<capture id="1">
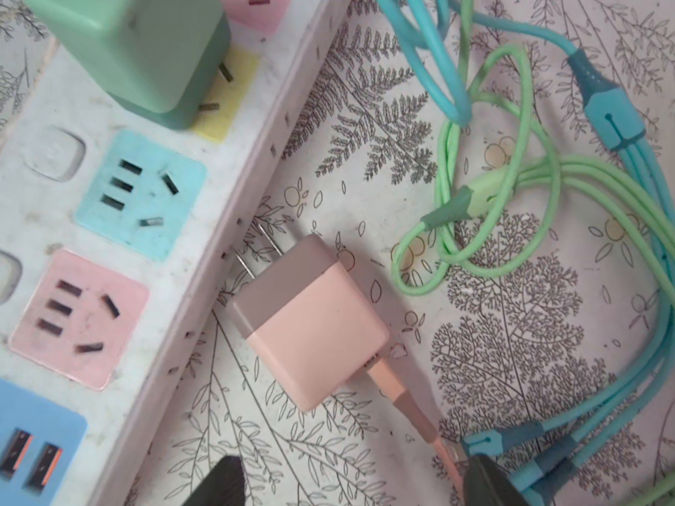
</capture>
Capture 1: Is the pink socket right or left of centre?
left
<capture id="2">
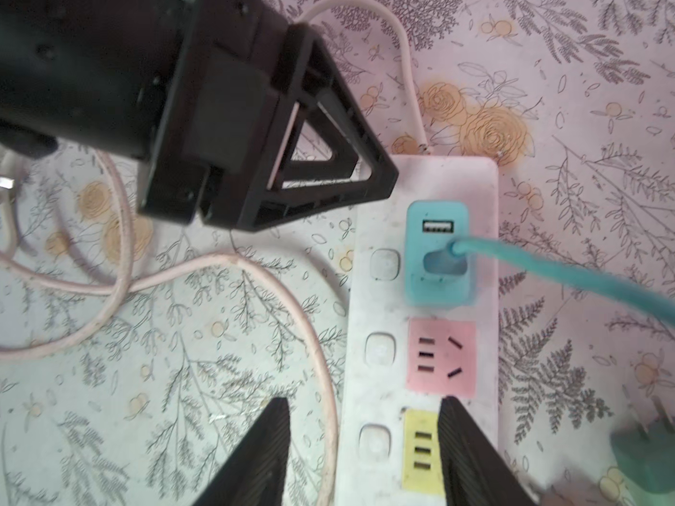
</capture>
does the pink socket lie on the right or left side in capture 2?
right
